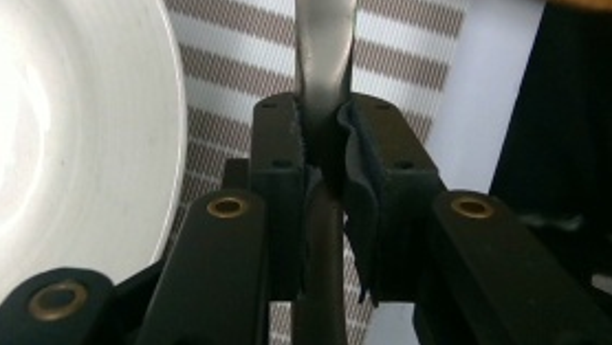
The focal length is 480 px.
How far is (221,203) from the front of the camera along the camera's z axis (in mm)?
77

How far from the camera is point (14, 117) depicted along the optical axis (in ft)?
0.557

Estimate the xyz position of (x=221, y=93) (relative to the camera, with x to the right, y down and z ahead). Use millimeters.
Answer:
(-33, -31, 184)

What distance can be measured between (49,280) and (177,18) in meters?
0.141

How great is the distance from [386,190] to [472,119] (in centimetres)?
12.5

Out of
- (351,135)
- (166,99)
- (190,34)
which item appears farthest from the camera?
(190,34)

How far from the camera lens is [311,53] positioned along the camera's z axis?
0.324ft

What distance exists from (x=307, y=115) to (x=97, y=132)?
0.092 metres

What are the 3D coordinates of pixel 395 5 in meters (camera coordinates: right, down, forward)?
(0.035, -0.066, 0.187)

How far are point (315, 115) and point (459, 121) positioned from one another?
0.105 m

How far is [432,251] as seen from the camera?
0.076m

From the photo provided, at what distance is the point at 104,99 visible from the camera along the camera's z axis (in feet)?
0.519

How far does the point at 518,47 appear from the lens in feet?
0.622

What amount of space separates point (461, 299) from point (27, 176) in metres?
0.162

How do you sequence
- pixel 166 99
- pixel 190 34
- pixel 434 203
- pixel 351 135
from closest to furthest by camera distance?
1. pixel 434 203
2. pixel 351 135
3. pixel 166 99
4. pixel 190 34

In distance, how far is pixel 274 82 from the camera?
18.5 centimetres

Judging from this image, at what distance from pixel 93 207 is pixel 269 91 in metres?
0.077

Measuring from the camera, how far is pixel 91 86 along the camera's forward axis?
16.1cm

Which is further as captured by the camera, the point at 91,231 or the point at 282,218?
the point at 91,231

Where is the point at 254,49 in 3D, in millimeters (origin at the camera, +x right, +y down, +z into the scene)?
(-20, -48, 184)

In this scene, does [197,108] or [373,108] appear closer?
[373,108]

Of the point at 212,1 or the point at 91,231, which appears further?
the point at 212,1

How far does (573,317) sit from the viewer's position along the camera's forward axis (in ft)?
0.185
